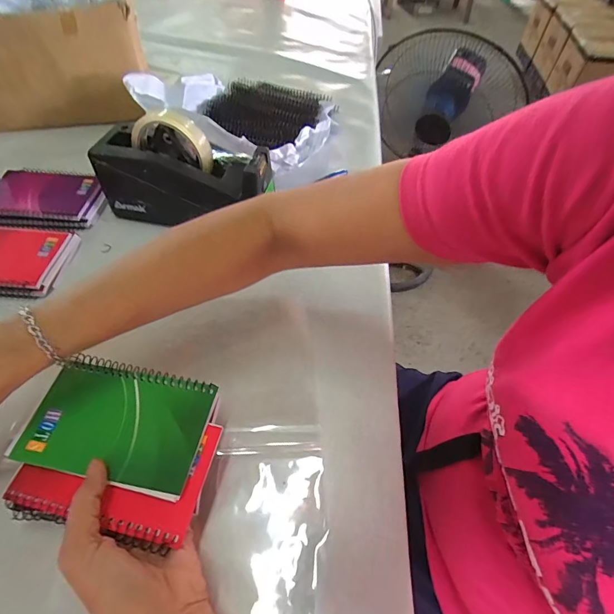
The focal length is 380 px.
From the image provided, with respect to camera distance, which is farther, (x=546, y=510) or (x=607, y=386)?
(x=546, y=510)

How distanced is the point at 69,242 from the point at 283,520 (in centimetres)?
38.3

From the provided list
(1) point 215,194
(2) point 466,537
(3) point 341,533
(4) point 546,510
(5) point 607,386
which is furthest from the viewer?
(1) point 215,194

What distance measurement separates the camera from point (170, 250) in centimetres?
27.8

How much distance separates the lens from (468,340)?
1285 mm

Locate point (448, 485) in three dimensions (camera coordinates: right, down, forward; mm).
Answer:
(144, 182, 390)

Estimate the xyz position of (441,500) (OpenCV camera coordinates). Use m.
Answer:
(0.139, 0.199, 0.394)

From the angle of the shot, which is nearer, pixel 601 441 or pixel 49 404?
pixel 601 441

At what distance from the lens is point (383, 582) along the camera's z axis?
0.272 m

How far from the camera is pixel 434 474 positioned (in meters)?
0.402

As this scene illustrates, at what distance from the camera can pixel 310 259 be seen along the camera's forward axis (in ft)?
1.021

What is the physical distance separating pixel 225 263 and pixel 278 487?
18.3 cm

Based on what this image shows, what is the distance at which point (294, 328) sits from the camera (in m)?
0.399

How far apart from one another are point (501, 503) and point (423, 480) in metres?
0.098

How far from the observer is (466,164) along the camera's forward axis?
214mm

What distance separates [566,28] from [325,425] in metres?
2.068

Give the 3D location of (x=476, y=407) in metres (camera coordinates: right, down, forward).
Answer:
(0.185, 0.109, 0.417)

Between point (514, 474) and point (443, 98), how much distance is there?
0.935 meters

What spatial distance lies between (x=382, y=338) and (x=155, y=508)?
0.251 meters

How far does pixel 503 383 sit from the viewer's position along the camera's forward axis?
28.7cm

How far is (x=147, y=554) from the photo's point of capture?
0.247 meters

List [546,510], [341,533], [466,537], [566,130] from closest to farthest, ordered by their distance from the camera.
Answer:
[566,130]
[546,510]
[341,533]
[466,537]

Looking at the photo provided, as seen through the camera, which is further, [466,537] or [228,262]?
[466,537]
